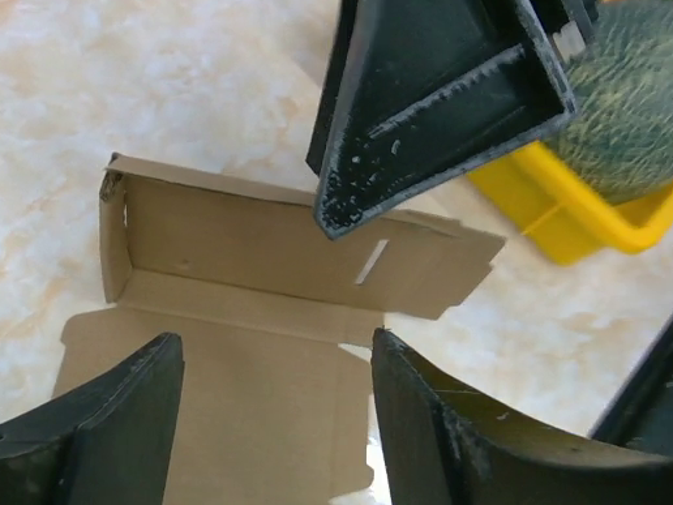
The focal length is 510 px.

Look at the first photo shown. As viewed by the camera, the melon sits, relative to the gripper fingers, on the right.
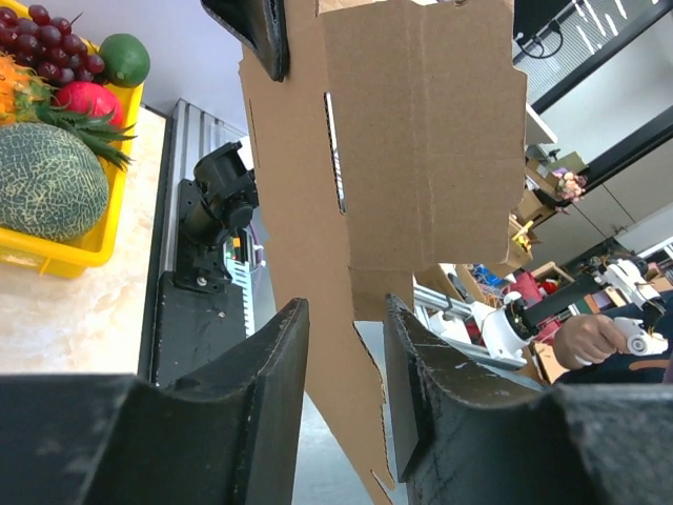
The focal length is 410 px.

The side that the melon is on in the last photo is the left.
